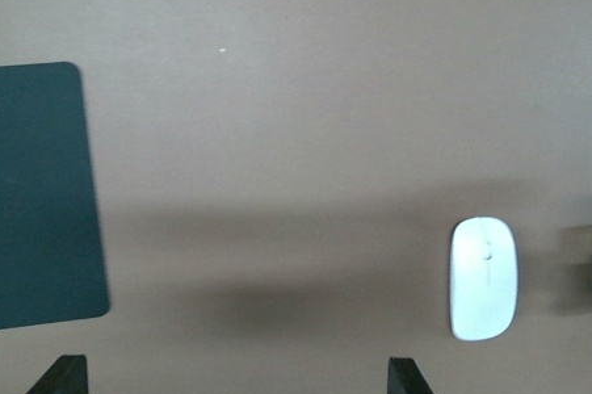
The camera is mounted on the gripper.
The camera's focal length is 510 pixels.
Q: Are my fingertips within 20 centimeters of the mouse at x=483, y=252?
A: No.
